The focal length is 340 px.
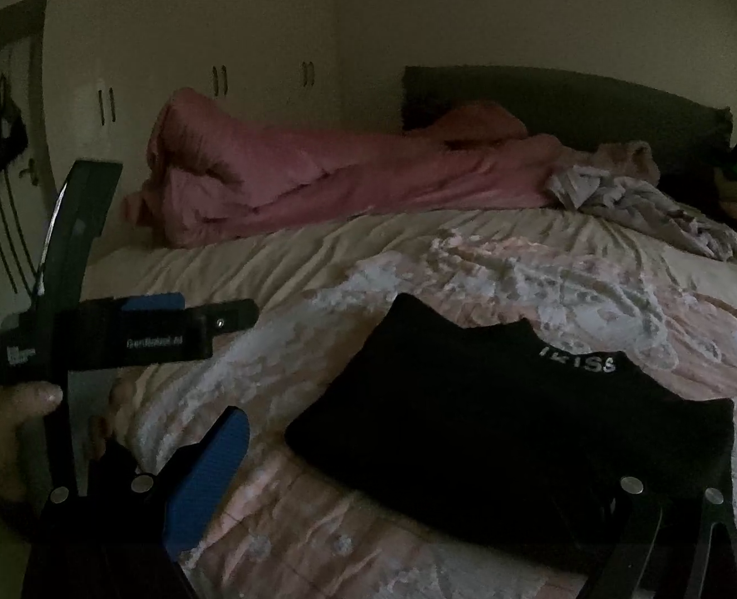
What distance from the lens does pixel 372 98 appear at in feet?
7.841

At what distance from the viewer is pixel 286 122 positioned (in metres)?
2.297

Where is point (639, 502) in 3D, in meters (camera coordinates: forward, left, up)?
(0.050, -0.062, -0.046)

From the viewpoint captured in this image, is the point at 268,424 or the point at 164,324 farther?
the point at 268,424

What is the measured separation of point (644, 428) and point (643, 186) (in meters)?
0.985

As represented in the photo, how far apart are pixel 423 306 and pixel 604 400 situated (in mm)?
221

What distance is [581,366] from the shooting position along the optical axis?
1.015ft

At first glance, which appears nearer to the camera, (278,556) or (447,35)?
(278,556)

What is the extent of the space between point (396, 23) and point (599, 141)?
1747 millimetres

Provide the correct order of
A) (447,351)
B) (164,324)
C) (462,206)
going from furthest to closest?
1. (462,206)
2. (447,351)
3. (164,324)

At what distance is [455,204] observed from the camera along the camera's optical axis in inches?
34.43

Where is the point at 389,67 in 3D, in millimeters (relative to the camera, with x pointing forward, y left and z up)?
(2194, -131, 1793)

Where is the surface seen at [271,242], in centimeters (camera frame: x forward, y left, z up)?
(77.2, 22.8, 13.5)

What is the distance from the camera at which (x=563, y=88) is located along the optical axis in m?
1.459

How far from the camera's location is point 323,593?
0.168 meters

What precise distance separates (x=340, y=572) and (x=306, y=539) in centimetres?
3.7

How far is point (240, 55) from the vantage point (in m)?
1.791

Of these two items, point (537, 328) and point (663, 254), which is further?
point (663, 254)

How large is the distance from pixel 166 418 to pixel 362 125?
272.4cm

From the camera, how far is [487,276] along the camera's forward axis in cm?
51.8

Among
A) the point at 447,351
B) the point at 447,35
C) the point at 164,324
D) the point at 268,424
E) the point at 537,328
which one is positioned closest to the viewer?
the point at 164,324

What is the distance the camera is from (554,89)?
149.0 centimetres

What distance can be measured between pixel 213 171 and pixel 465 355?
2.274 ft
